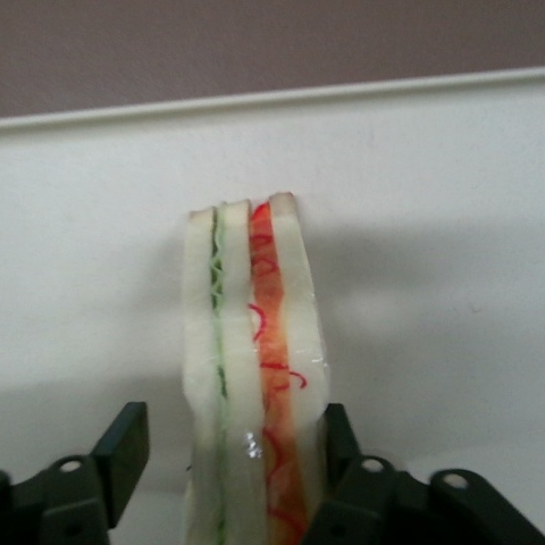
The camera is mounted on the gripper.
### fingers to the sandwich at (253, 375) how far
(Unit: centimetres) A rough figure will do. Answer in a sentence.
The fingertips are 3 centimeters from the sandwich at (253, 375).

